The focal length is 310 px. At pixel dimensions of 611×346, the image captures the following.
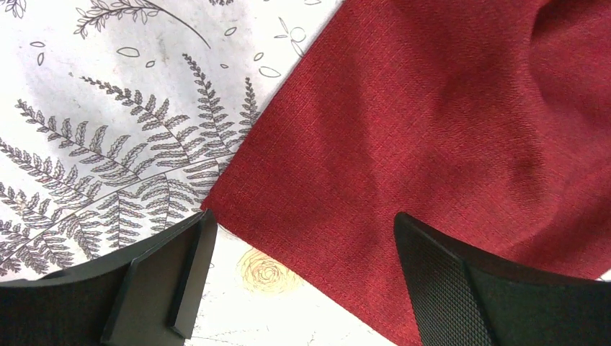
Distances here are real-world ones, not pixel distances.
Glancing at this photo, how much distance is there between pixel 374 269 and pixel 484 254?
9.5cm

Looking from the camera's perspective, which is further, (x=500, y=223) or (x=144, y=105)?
(x=500, y=223)

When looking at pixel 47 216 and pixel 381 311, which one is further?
pixel 381 311

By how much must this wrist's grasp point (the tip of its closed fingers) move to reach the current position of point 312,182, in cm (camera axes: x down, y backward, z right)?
(-1.5, -1.1, 0.5)

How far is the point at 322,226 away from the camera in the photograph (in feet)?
0.55

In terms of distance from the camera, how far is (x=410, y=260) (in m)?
0.12

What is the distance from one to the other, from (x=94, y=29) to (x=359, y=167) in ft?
0.43

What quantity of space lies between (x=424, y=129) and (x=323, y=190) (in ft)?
0.20

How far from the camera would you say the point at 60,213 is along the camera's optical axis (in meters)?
0.15

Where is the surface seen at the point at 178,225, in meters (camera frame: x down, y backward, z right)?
(0.019, -0.121, -0.051)

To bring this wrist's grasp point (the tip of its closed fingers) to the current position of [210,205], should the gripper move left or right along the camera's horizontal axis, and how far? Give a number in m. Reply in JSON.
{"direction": "left", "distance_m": 0.046}

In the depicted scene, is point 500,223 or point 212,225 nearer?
point 212,225

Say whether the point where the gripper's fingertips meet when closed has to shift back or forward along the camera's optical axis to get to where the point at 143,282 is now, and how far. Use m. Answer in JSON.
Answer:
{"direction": "back", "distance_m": 0.065}

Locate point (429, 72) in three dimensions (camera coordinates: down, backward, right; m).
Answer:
(-0.051, -0.152, 0.060)

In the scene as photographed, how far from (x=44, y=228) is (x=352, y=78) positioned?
164mm

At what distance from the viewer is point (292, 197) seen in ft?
0.53

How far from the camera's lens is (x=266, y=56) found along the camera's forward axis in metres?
0.14

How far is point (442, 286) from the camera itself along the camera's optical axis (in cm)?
9.4

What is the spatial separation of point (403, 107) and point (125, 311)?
0.463ft

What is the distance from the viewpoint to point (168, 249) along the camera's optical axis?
99 mm

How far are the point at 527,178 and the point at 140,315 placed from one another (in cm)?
17.6

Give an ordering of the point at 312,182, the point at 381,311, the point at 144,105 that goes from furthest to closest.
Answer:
1. the point at 381,311
2. the point at 312,182
3. the point at 144,105

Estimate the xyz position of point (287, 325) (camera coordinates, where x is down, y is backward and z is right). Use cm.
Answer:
(9.1, -18.8, -1.2)

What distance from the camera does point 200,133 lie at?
14.5 cm

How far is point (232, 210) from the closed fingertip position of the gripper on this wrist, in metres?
0.04

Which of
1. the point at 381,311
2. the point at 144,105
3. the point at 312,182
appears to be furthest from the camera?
the point at 381,311

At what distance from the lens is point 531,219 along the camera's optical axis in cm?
16.3
